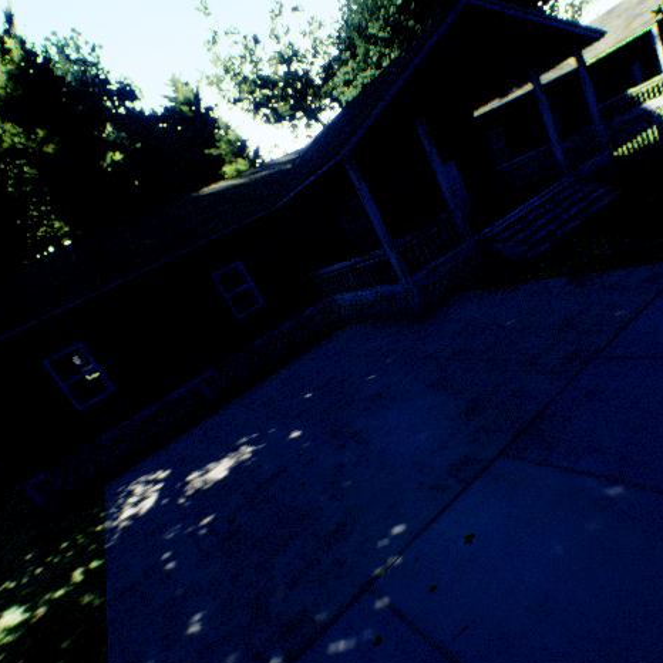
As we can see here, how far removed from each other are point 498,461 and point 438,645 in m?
2.22

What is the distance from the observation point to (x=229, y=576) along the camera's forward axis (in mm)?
5742

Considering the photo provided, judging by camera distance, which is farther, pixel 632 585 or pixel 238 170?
pixel 238 170

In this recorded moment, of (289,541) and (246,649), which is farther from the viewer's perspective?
(289,541)

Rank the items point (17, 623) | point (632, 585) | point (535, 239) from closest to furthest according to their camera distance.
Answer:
point (632, 585) → point (17, 623) → point (535, 239)

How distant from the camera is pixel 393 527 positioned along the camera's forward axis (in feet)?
16.4

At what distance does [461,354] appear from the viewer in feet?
27.7

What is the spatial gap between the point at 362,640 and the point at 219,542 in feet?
11.2

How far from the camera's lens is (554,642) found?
2.92m

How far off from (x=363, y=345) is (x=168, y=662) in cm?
861

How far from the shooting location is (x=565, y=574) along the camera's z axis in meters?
3.33

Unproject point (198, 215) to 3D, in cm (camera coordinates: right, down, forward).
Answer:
(-432, -379, 1567)

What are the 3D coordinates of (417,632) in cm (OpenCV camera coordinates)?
(72, 248, 359)

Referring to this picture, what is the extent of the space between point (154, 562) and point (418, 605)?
16.2 feet

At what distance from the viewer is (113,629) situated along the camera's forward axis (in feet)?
19.7

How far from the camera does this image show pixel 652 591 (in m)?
2.88

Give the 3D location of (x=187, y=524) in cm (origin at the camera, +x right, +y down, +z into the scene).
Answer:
(-241, 327, 777)

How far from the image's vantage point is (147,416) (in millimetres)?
13642

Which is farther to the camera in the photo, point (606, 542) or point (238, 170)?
point (238, 170)

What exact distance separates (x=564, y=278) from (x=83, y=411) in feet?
41.4

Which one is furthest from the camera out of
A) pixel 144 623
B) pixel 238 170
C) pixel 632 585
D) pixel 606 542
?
pixel 238 170

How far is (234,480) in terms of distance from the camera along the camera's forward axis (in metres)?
8.47

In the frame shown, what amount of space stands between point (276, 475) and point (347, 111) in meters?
12.6
